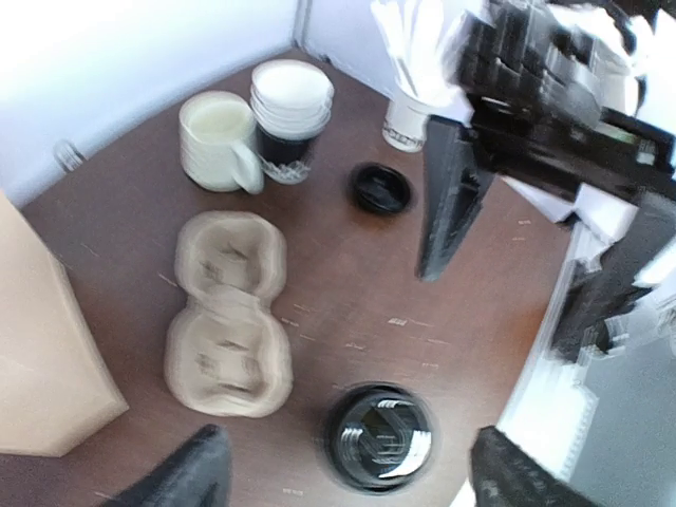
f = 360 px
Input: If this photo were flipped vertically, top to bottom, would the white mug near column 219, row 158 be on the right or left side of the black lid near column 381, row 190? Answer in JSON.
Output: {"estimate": "left"}
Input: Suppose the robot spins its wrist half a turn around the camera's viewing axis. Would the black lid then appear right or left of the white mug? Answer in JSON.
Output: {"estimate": "left"}
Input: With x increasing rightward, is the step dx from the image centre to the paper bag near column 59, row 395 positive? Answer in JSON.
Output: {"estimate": "no"}
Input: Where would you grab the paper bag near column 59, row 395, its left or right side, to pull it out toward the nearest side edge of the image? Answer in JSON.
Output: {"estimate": "left"}
